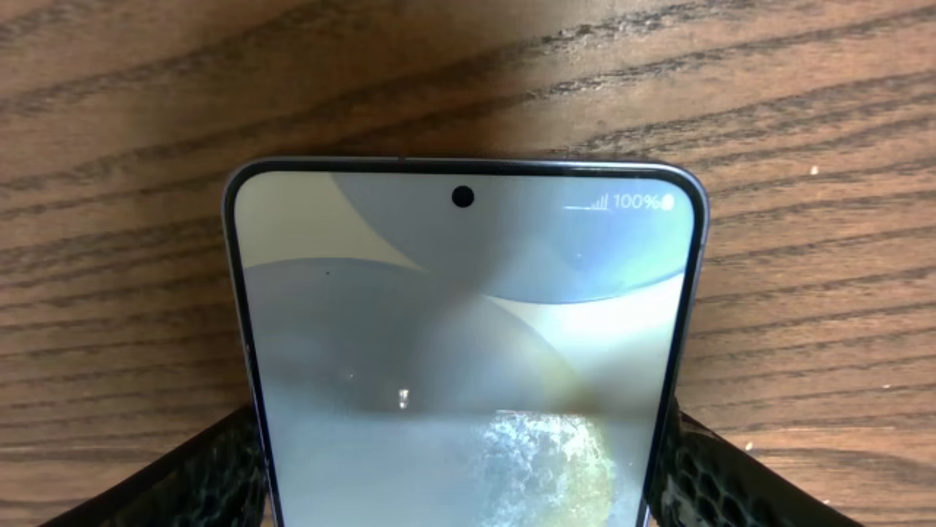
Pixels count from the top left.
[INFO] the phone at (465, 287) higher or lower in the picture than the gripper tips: higher
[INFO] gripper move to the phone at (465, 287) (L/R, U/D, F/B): right 0.0 cm, up 3.4 cm, back 0.1 cm
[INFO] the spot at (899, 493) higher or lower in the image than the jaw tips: lower
